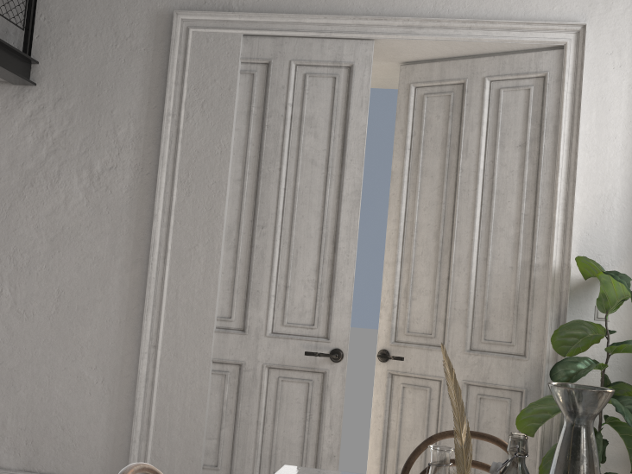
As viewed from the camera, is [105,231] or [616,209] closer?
[616,209]

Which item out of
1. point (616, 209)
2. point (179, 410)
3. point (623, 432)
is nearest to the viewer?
point (623, 432)

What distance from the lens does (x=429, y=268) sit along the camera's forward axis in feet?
15.0

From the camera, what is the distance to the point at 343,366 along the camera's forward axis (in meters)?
4.30

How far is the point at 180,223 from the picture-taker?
4540 millimetres

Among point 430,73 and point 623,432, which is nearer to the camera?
point 623,432

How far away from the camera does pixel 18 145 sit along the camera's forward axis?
477 cm

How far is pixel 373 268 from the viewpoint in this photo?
45957 mm

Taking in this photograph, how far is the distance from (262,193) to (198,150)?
1.54 ft

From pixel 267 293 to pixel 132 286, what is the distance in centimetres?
81

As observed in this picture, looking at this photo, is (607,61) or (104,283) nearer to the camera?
(607,61)

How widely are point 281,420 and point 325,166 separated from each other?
1.49 m

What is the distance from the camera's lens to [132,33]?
4.72 metres

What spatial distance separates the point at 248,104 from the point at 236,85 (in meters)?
0.12

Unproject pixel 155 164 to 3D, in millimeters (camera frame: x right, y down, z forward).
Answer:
(-948, -429, 4603)

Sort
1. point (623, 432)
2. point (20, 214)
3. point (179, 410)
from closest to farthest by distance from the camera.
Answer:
point (623, 432) < point (179, 410) < point (20, 214)

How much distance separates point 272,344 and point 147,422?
0.86 m

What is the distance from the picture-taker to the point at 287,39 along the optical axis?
179 inches

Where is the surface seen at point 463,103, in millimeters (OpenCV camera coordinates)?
(880, -799, 4567)

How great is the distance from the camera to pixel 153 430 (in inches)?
175

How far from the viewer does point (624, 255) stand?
4.07 meters

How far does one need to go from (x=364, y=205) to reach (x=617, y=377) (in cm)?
4190

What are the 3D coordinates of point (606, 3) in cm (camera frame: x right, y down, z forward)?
(161, -129, 422)
